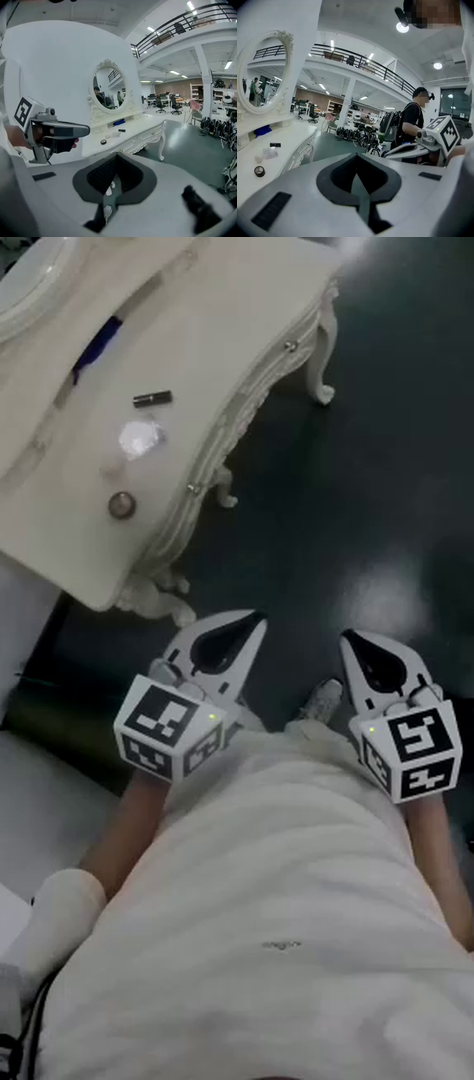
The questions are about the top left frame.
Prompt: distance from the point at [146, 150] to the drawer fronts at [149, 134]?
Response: 77.1 centimetres

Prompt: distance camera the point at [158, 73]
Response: 389.7 centimetres

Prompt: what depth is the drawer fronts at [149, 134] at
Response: 71.2 centimetres

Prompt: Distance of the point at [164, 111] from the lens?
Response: 414.7 centimetres

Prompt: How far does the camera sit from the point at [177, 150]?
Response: 107.4 centimetres

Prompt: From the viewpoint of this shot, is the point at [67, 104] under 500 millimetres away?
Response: no

